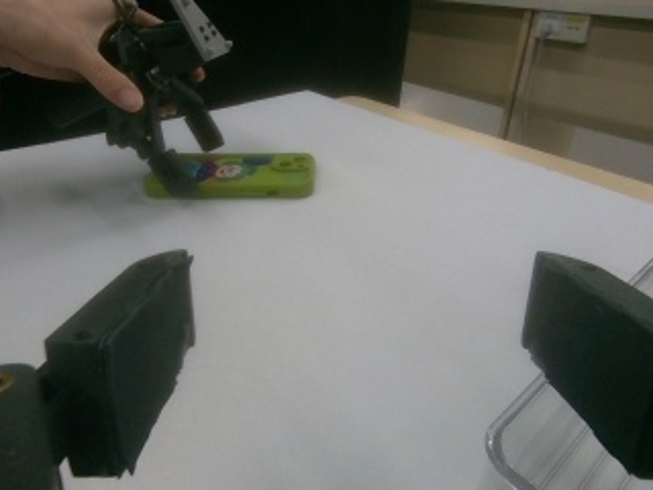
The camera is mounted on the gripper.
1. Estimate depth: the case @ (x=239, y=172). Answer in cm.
39.9 centimetres
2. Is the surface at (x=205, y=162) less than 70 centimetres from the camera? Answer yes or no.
Yes
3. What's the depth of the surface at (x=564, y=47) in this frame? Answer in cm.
150.2 centimetres
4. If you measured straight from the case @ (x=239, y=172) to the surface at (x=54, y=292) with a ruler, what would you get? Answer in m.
0.181 metres
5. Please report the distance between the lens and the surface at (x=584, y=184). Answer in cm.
41.7 centimetres
